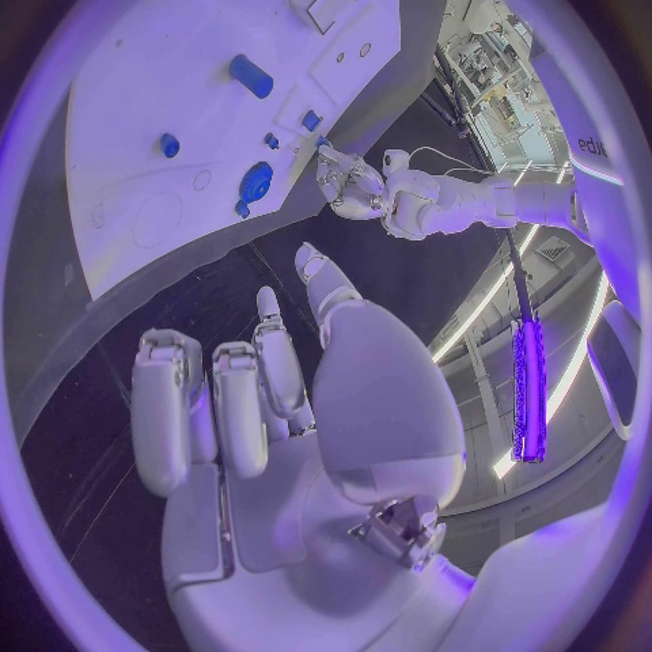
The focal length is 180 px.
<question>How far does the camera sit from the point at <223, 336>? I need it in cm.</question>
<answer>~75.3 centimeters</answer>
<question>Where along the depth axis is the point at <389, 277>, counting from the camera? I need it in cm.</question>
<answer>~105.3 centimeters</answer>
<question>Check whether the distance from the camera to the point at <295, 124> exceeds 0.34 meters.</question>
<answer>no</answer>
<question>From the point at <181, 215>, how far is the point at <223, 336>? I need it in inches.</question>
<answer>~25.7 inches</answer>
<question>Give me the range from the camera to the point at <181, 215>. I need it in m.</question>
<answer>~0.173 meters</answer>
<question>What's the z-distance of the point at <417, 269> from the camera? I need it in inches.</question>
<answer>~41.0 inches</answer>
